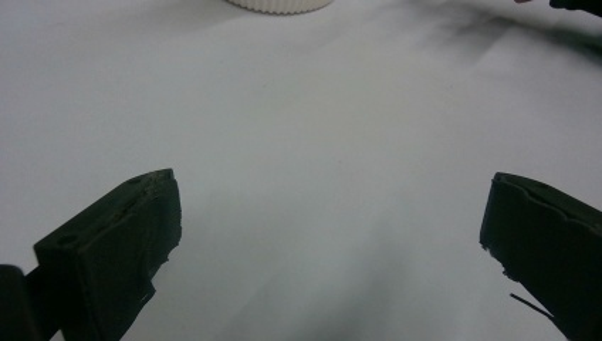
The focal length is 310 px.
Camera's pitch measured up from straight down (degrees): 40
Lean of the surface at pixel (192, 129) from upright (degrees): 90
